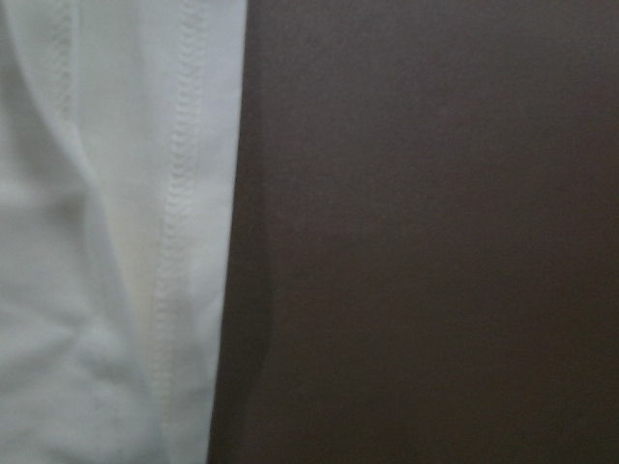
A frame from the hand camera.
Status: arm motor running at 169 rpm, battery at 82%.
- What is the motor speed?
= 169 rpm
- Of the spot at (x=567, y=447) and the stitched hem located at (x=184, y=243), which has the smaller depth?
= stitched hem located at (x=184, y=243)
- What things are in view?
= White stitched fabric, plain dark brown surface
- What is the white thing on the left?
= It is a piece of white fabric with stitching along its edge.
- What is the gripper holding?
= Nothing visible; no gripper in view
